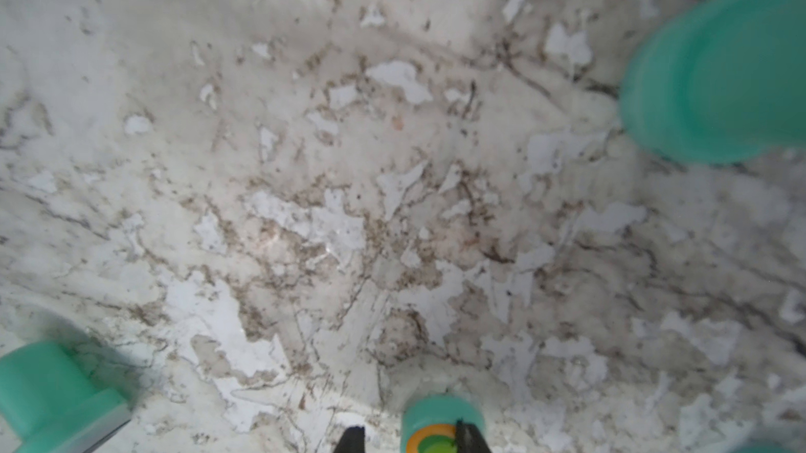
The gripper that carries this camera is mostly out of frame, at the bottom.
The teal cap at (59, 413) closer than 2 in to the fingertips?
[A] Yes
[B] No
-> B
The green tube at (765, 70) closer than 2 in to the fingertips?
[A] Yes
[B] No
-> B
